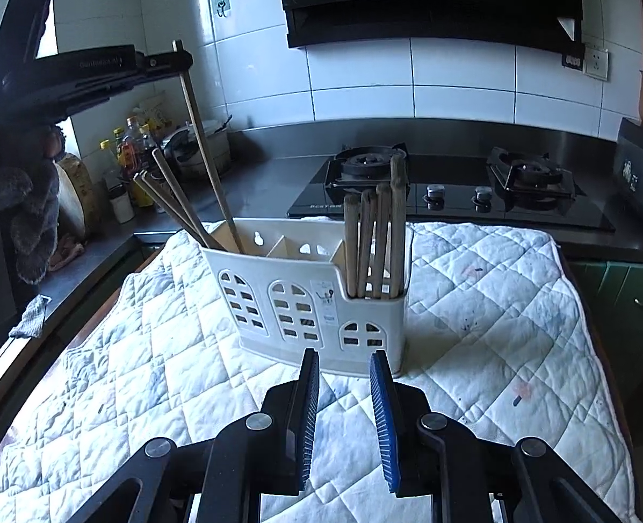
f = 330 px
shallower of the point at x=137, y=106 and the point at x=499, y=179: the point at x=499, y=179
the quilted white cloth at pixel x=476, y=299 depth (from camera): 39 centimeters
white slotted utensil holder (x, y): x=320, y=303
